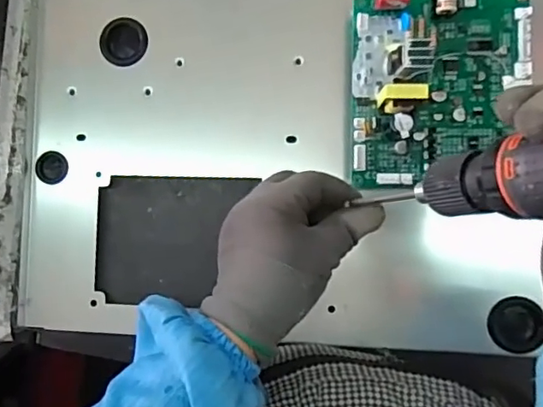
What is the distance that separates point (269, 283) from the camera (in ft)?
1.148

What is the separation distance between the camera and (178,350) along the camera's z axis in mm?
308

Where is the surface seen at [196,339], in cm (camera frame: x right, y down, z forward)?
(-4.4, 7.7, 31.4)

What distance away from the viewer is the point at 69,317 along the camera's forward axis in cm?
44.6

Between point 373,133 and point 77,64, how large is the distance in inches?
10.09

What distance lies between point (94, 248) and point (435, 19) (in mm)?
328

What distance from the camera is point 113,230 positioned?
1.510 feet

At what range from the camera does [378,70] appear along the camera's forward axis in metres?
0.447

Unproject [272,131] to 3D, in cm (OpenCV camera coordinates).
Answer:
(-0.2, -6.1, 46.7)

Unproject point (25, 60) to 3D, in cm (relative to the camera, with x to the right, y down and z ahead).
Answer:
(-22.5, -13.2, 47.2)

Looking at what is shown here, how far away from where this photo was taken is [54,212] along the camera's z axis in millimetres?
450

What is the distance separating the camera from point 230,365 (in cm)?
32.1

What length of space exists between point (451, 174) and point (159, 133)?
0.256 m

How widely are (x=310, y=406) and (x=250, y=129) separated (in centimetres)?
22.3

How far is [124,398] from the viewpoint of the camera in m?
0.315

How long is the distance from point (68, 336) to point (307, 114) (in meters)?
0.285

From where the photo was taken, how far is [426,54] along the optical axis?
0.423 m

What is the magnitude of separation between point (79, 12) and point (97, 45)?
3.3 centimetres
